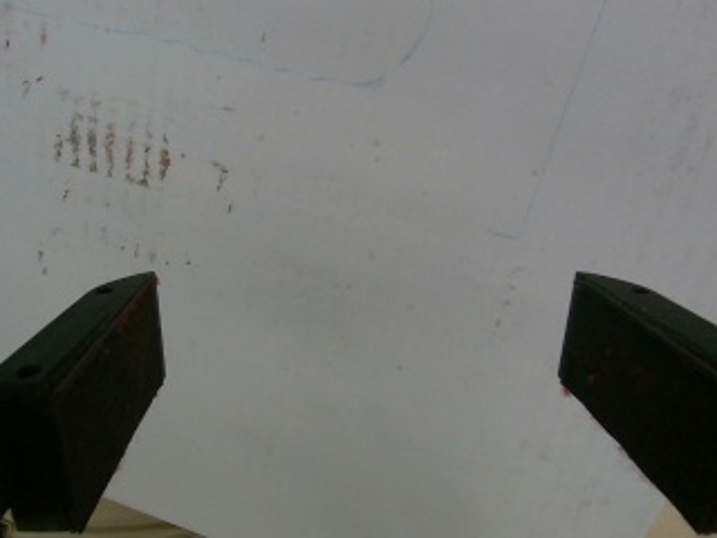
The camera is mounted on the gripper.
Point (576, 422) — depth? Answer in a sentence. The distance between the lens and point (576, 422) is 26.5 centimetres.
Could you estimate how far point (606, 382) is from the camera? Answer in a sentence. The depth at point (606, 382) is 8.7 centimetres.
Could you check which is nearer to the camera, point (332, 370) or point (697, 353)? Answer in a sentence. For point (332, 370) versus point (697, 353), closer to the camera is point (697, 353).
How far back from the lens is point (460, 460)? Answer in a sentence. Point (460, 460) sits 28.1 centimetres from the camera.
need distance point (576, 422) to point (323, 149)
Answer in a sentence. The distance from point (576, 422) to point (323, 149) is 19.4 centimetres.
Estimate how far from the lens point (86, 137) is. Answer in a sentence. From where the picture was taken, point (86, 137) is about 26.2 centimetres away.
